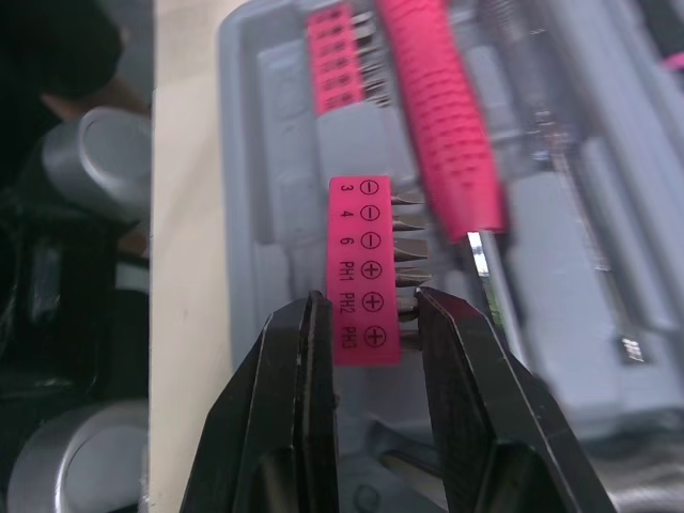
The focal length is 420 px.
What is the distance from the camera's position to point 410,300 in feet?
0.324

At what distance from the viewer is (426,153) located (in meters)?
0.126

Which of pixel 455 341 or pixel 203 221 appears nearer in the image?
pixel 455 341

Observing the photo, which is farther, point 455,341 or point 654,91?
point 654,91

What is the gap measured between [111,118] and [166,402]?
0.273 m

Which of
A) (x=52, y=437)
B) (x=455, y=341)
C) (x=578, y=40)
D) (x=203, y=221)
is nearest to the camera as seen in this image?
(x=455, y=341)

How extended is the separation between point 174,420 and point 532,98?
0.152 m

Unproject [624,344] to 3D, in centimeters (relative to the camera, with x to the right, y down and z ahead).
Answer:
(6.9, 2.1, 10.1)

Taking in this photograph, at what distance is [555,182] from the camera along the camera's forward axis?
0.116 meters

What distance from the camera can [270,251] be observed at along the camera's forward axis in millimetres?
130

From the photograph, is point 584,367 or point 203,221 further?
point 203,221

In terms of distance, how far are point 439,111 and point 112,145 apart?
0.923ft

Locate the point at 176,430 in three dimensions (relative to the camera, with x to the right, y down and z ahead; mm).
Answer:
(-53, 55, 132)

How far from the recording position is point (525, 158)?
0.409 ft

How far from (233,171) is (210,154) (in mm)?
34

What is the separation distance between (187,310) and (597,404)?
125 mm

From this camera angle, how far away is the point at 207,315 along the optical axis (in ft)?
0.465

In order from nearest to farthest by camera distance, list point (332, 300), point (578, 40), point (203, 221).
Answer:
point (332, 300) < point (578, 40) < point (203, 221)

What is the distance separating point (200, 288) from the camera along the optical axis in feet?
0.478

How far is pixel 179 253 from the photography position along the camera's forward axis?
0.499 ft

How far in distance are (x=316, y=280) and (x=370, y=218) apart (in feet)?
0.097

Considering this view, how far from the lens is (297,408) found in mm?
61

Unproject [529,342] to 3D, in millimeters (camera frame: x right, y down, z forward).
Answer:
(47, 22, 106)
